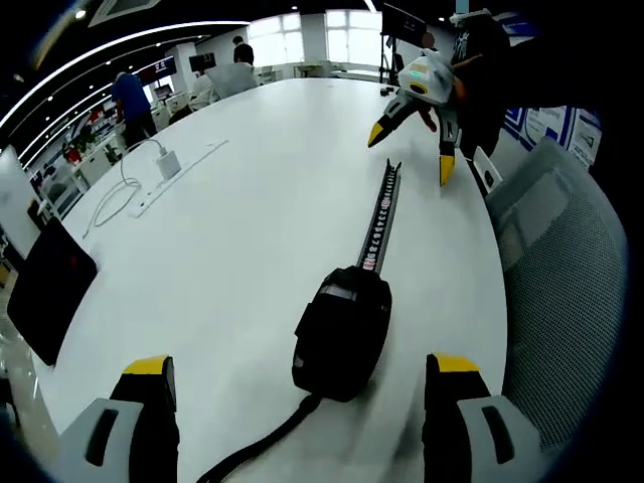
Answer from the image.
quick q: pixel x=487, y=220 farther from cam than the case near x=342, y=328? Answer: Yes
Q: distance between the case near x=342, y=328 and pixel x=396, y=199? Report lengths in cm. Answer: 23.7 centimetres or so.
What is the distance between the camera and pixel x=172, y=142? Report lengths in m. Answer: The depth is 0.529 metres.
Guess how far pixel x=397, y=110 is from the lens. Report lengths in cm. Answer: That's 27.3 centimetres.
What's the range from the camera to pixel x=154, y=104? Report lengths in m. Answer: About 2.006 metres from the camera.
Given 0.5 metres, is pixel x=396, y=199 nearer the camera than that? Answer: Yes
